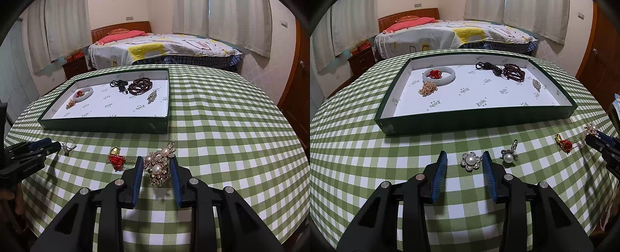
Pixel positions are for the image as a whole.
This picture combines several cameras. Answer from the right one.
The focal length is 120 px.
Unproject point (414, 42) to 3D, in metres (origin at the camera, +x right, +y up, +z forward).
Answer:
(-0.343, 0.557, 0.616)

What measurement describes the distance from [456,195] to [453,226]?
3.4cm

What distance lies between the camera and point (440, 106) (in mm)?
179

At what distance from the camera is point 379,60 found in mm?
1542

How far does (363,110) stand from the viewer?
17.7cm

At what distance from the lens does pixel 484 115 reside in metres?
0.14

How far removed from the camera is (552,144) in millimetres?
142

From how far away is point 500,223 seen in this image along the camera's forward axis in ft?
0.28

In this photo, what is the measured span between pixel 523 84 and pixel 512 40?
85.6 cm

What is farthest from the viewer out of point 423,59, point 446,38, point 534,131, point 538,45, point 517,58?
point 538,45

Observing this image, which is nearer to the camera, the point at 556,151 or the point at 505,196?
the point at 505,196

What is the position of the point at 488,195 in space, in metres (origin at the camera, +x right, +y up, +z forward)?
(0.024, -0.071, 0.104)

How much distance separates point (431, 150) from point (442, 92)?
10.8cm

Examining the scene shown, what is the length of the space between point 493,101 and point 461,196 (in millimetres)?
148

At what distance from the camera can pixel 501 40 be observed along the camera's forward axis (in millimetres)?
667

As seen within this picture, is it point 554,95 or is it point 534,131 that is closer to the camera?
point 534,131

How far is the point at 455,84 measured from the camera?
0.22 m
